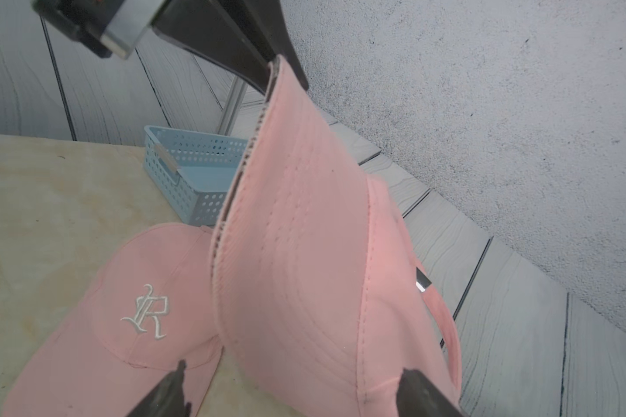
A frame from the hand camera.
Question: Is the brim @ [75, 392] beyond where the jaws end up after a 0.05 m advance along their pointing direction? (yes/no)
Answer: Yes.

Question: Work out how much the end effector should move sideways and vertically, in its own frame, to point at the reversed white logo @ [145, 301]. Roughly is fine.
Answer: Left by 0.15 m, down by 0.12 m.

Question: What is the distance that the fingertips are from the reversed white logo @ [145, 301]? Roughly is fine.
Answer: 0.26 m.

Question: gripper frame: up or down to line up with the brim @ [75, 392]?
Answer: Down.

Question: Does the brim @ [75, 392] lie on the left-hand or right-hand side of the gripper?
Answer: Left.

